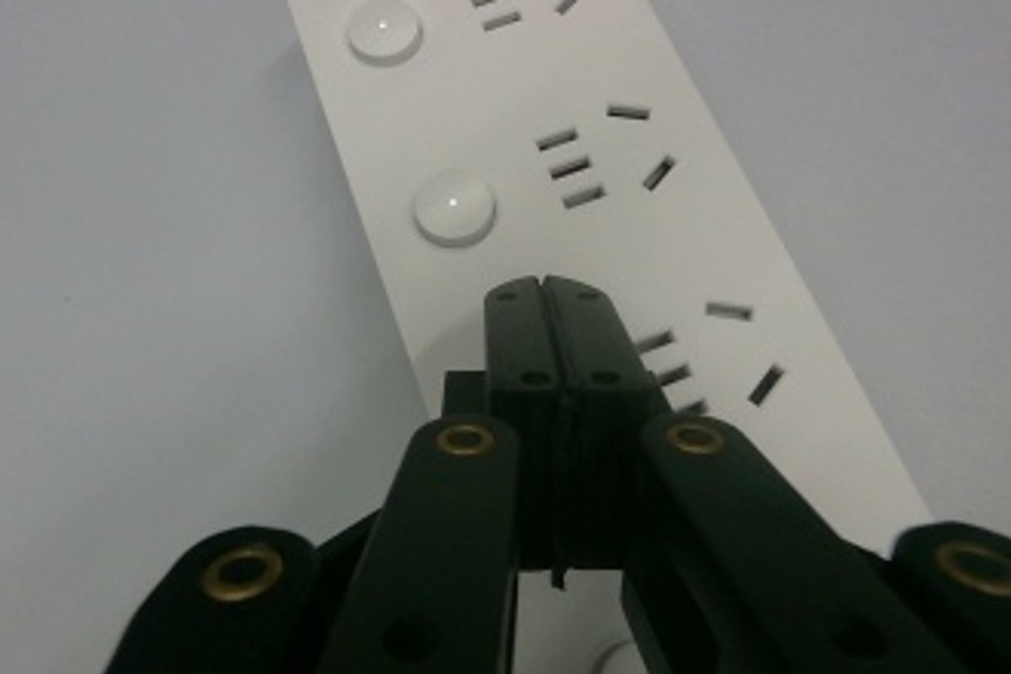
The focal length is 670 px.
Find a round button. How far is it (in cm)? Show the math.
Position in the image: (454, 206)
Opposite edges: (415, 209), (494, 209)
Apparent size = 494 - 415 = 79 px
Physical size ≈ 1.4 cm
Distance = focal length × physical size / apparent size = 670 × 1.4 / 79 = 11.9 cm
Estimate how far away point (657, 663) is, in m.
0.074
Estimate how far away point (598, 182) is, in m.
0.121
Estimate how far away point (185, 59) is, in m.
0.174
